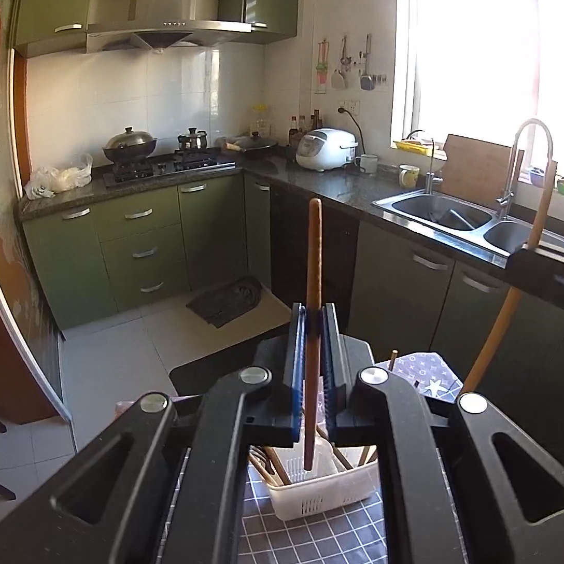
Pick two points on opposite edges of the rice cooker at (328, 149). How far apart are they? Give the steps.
Physical span ≈ 30.4 cm
Endpoints: (299, 144), (354, 155)
Span in pixels = √((354 − 299)² + (155 − 144)²) = 56 px
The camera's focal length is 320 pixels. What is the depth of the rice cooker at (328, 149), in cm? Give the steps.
Distance from the camera = focal length × physical span / span in pixels = 320 × 30.4 / 56 = 173.7 cm
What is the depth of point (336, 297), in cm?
140.6
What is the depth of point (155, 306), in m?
1.739
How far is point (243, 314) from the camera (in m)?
1.813
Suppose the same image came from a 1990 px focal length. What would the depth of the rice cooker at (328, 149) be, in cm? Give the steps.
Distance from the camera = focal length × physical span / span in pixels = 1990 × 30.4 / 56 = 1080.3 cm
